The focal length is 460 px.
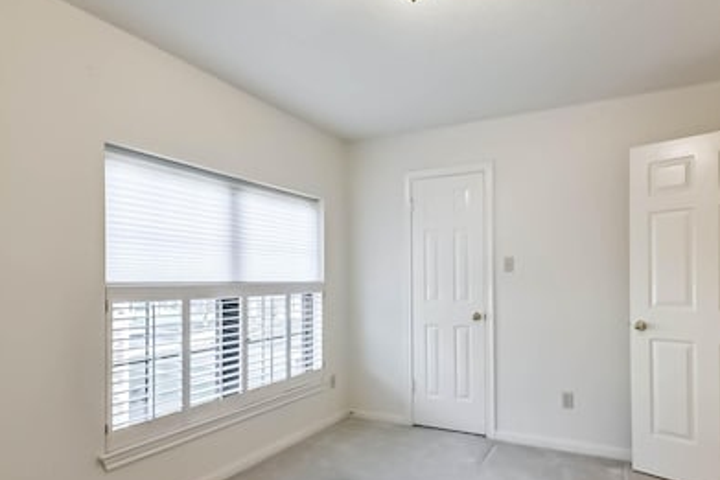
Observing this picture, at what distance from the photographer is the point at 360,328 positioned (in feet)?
13.0

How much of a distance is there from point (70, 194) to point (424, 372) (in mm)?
2629

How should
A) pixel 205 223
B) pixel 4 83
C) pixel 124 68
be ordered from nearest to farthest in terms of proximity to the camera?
pixel 4 83 → pixel 124 68 → pixel 205 223

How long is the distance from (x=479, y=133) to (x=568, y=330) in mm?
1597

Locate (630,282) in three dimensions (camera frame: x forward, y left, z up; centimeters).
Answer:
(275, -170, -27)

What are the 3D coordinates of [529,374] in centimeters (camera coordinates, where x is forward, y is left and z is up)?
(318, -124, -98)

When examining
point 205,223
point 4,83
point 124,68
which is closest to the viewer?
point 4,83

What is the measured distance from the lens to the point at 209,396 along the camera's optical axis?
2.67 metres

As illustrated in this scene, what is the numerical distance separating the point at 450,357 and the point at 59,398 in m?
2.49

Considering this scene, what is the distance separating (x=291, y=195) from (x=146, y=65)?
1.33 meters

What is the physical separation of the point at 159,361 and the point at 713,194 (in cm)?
313

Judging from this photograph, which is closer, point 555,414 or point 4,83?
point 4,83

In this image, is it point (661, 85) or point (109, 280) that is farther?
point (661, 85)

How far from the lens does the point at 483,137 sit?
3.51m

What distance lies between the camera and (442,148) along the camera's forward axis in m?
3.67

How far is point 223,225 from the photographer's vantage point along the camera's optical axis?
2.99m

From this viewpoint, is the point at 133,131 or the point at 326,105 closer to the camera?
the point at 133,131

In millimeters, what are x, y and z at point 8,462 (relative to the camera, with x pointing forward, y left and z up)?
(1846, 1368, -884)

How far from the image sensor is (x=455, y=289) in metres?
3.53

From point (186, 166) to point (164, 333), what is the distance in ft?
3.13

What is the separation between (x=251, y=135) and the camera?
10.3ft

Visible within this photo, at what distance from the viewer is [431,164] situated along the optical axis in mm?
3711

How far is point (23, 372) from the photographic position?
76.1 inches
